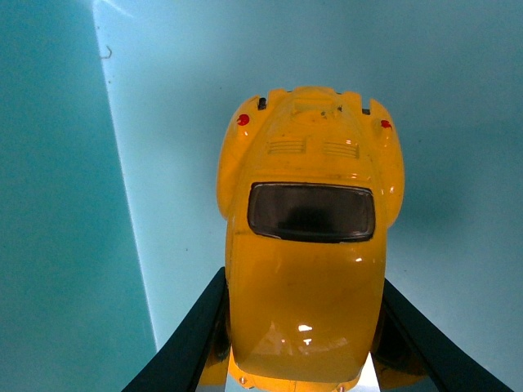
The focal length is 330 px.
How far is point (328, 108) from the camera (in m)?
0.074
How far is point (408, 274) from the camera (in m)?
0.128
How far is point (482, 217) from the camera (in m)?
0.121
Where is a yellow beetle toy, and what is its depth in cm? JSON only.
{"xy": [306, 246], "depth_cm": 6.8}
